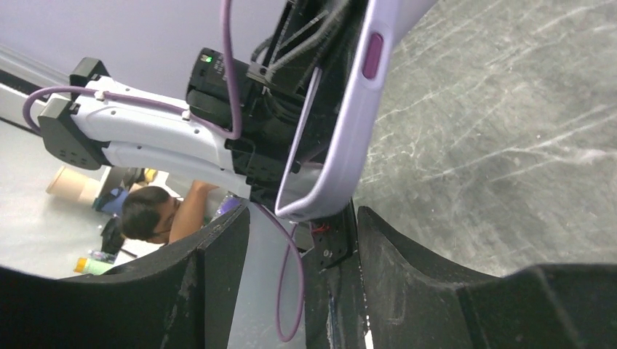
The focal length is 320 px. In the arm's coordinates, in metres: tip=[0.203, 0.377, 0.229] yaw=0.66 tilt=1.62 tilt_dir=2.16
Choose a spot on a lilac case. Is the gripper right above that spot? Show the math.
Lilac case: pixel (335, 181)
Where the gripper would land: (522, 320)
Error right in the picture: about 0.045 m (measured parallel to the ground, though from here the point appears left of the landing spot)
Error up in the picture: about -0.026 m (measured parallel to the ground, though from here the point appears above the landing spot)
Picture right, in the arm's axes = (cos(yaw), sin(yaw)) = (cos(0.66), sin(0.66)) = (0.790, 0.613)
Picture up, in the arm's axes = (-sin(yaw), cos(yaw)) = (-0.613, 0.790)
Move = error right * picture right + error up * picture up = 0.045 * (0.790, 0.613) + (-0.026) * (-0.613, 0.790) = (0.051, 0.007) m
Goal = tip + move = (0.203, 0.377) + (0.051, 0.007) = (0.254, 0.384) m
Length of the move = sqrt(0.051^2 + 0.007^2) = 0.051 m
Lined up (within 0.02 m)? 0.051 >= 0.02, so no
